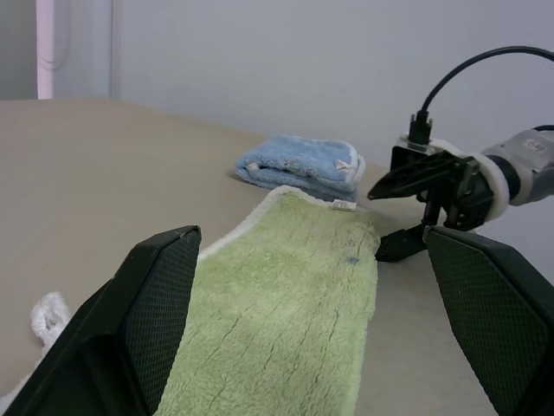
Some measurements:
> how big is the blue towel lengthwise
In meters, please. Return JSON.
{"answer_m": 0.130}
> Tell me the distance from the viewpoint to the blue towel. In meters, please. Return JSON.
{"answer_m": 0.365}
